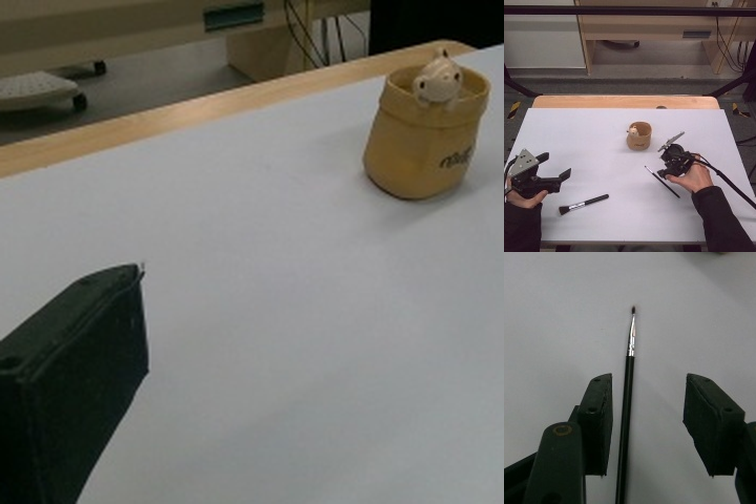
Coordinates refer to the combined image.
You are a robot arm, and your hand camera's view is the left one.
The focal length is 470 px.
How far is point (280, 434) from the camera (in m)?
0.21
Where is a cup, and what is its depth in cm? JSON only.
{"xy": [427, 130], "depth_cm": 31.7}
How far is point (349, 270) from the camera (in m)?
0.30
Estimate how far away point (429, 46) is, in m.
0.66
